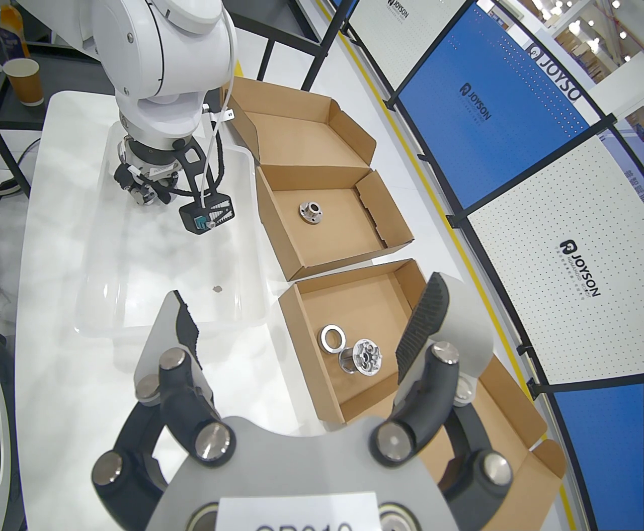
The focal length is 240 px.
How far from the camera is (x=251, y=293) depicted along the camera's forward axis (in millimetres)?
385

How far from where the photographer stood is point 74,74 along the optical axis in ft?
1.900

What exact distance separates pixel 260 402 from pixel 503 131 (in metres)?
1.900

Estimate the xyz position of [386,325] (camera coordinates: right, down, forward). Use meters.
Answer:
(0.138, 0.132, 0.491)

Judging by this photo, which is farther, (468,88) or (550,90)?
(468,88)

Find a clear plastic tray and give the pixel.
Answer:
(250, 236)

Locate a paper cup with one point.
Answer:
[23, 79]

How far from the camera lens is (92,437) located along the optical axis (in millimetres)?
243

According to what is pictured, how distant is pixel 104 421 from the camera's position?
0.254m

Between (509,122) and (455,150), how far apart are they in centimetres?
33.0

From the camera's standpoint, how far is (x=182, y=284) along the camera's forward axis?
350 millimetres

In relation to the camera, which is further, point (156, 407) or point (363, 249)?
point (363, 249)

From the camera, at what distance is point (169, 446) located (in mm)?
272

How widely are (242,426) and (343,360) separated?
379 mm

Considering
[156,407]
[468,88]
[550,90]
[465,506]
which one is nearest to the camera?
[465,506]

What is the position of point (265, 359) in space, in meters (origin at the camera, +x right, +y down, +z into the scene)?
(-0.077, 0.148, 0.364)

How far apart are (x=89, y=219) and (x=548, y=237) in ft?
6.015

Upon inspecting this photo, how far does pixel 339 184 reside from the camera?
0.625m

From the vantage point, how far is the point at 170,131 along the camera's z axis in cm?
24.8
